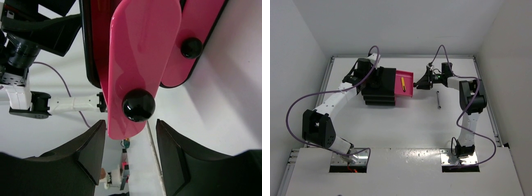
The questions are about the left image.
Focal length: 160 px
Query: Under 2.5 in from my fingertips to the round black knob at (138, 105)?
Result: yes
